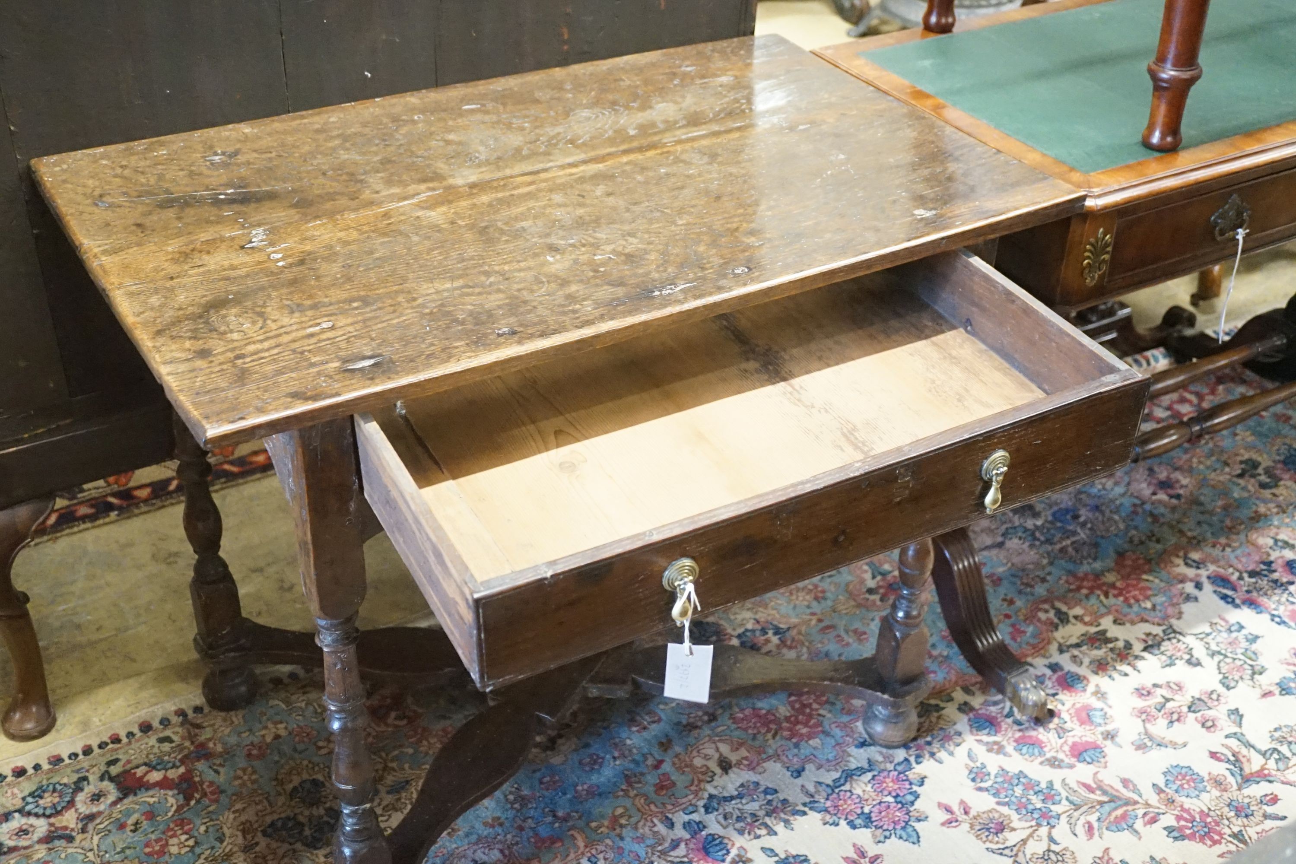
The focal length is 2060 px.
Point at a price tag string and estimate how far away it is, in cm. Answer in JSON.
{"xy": [1230, 284], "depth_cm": 229.1}
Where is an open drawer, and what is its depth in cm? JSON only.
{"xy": [732, 453], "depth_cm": 186.3}
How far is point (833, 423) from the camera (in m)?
1.903
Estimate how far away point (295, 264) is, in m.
1.859
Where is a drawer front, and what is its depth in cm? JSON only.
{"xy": [802, 531], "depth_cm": 176.4}
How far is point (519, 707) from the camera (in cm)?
218.7
